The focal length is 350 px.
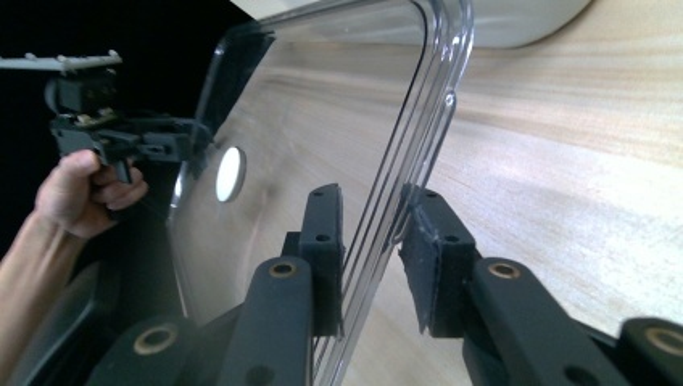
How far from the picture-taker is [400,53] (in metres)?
0.191

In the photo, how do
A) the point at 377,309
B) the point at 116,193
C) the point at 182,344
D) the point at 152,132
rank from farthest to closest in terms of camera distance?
1. the point at 116,193
2. the point at 152,132
3. the point at 377,309
4. the point at 182,344

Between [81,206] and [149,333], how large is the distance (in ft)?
1.160

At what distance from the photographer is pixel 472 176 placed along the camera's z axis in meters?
0.126

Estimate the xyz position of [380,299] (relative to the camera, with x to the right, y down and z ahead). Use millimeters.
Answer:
(15, 40, 131)

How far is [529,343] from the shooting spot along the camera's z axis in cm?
4.9

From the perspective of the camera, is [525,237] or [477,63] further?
[477,63]

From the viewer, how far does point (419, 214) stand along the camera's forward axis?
0.086 meters

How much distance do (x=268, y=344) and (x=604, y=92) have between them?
0.120m

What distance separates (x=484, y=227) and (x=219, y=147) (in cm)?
29.7

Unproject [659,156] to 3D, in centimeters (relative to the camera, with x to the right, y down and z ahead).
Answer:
(8.3, -0.9, 9.0)

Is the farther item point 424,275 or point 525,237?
point 525,237

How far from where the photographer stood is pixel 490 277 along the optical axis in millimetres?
65

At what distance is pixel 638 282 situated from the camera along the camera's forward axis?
0.082 m

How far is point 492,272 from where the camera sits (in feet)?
0.219

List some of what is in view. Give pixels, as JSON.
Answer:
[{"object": "knob", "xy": [229, 172]}]

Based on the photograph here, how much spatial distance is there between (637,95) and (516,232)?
5.2 centimetres

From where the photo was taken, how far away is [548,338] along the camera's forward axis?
5.0 centimetres
